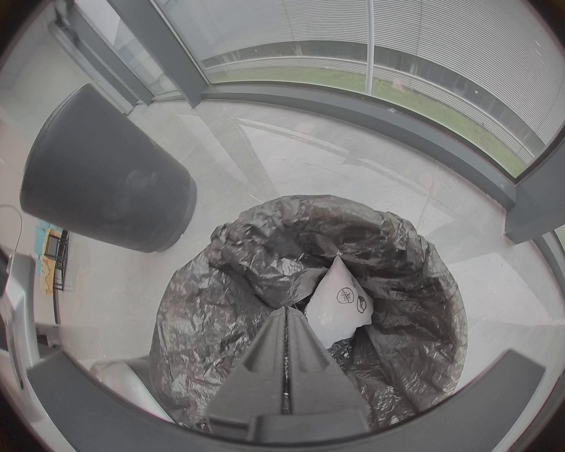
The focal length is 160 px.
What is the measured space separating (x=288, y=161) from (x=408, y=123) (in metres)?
0.350

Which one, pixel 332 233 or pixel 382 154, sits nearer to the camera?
pixel 332 233

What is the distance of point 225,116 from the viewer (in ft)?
1.971

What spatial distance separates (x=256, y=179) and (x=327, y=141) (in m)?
0.226

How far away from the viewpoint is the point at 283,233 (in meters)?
0.114

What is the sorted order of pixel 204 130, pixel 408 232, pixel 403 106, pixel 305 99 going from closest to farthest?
1. pixel 408 232
2. pixel 403 106
3. pixel 305 99
4. pixel 204 130

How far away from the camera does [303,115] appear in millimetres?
472

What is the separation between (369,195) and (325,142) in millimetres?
194

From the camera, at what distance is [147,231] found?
13.55 inches

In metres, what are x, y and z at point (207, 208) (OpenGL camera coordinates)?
(-0.219, 0.049, -0.448)

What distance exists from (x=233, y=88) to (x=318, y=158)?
0.615 m

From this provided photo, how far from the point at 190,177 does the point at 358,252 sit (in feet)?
1.701

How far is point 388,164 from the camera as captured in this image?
349mm

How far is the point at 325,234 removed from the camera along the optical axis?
111mm

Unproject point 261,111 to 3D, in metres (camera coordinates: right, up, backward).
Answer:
(-0.080, 0.432, -0.538)

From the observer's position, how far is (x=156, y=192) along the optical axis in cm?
32.6

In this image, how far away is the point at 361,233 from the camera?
96 mm

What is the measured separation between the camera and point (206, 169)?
50.8 cm

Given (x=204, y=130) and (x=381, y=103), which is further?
(x=204, y=130)

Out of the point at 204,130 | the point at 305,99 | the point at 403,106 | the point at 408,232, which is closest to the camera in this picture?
the point at 408,232

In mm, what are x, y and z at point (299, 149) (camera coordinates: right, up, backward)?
(47, 214, -429)

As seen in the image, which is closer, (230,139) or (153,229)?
(153,229)

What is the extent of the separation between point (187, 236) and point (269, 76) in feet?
2.201
